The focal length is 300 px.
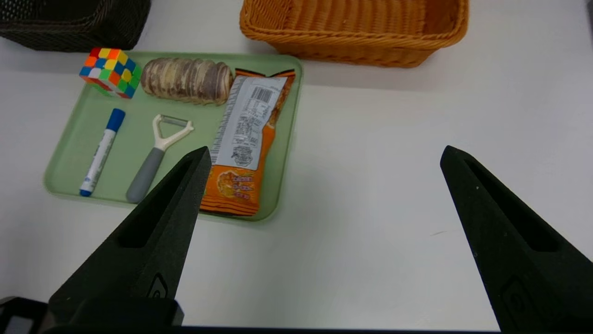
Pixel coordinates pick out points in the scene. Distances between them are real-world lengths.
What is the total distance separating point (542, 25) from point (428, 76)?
0.188m

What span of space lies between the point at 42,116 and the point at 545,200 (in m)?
0.758

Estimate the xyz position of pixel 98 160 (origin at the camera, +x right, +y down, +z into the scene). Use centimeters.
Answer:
(-30.0, -1.2, 44.7)

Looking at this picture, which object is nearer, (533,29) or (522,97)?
(522,97)

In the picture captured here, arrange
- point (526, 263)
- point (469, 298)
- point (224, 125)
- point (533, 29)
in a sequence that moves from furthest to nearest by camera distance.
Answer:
point (533, 29), point (224, 125), point (469, 298), point (526, 263)

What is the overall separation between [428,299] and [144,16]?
64.8cm

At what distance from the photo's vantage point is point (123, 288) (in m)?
0.061

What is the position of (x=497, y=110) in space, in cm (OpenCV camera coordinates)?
(26.8, -7.9, 40.2)

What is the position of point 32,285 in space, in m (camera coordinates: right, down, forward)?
(-0.362, 0.159, 0.406)

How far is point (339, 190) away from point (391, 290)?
0.132 m

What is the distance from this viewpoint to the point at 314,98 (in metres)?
0.448

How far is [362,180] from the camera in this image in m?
0.393

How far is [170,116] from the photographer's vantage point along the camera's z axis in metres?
0.467

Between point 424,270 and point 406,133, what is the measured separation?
0.177 m

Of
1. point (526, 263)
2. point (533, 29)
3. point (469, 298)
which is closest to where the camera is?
point (526, 263)

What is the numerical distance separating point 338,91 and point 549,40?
12.23 inches

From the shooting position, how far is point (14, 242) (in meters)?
0.432

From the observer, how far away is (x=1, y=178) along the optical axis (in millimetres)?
474

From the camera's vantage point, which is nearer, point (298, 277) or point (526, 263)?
point (526, 263)

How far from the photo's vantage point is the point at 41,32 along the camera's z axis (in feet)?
1.489

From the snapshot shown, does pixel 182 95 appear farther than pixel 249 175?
Yes

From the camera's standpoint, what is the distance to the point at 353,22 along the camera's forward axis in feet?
1.579

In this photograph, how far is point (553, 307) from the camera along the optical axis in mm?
61
